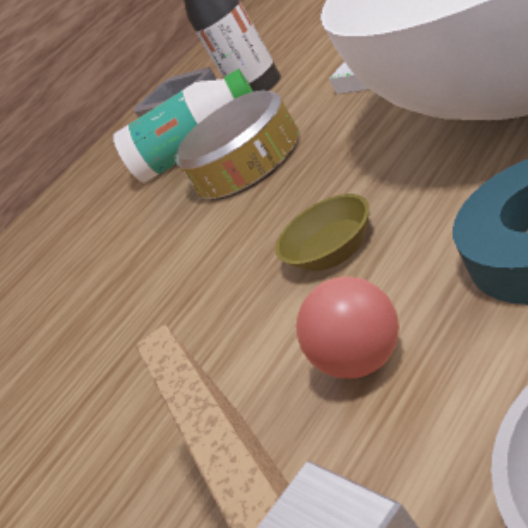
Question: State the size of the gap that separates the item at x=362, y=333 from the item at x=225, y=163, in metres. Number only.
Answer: 0.190

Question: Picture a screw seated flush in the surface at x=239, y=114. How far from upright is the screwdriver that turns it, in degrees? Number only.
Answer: 0

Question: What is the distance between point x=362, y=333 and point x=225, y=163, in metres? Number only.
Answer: 0.230

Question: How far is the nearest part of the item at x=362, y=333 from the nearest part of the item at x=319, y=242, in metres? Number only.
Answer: 0.046

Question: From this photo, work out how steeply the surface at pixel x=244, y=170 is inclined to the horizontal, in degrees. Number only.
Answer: 90

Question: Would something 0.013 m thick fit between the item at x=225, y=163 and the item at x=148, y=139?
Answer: Yes

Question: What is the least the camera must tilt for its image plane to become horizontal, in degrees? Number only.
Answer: 61

